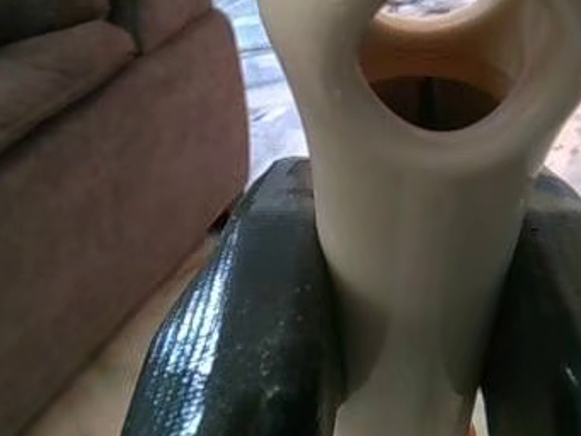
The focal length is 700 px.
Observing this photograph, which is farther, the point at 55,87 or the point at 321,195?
the point at 55,87

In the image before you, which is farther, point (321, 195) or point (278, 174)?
point (278, 174)

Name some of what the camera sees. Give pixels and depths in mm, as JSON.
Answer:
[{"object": "cream broom handle", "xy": [437, 75], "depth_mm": 66}]

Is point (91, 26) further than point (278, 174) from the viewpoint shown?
Yes

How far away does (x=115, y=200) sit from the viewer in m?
0.993

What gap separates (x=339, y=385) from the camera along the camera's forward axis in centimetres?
7.3

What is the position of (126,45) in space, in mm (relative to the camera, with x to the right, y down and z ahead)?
(-228, -243, 970)

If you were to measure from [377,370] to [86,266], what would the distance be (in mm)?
949

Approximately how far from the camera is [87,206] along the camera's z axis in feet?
3.134

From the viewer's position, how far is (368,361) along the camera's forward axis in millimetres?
79

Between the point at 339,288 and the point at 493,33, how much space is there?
0.098 feet

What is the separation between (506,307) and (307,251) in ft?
0.072

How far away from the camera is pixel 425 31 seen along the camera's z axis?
0.066 meters

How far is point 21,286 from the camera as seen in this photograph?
91.3 centimetres

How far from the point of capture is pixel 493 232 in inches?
2.48

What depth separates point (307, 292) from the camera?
0.067 metres

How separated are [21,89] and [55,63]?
0.056 metres

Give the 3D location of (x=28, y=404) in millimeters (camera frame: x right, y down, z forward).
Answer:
(-344, 243, 978)
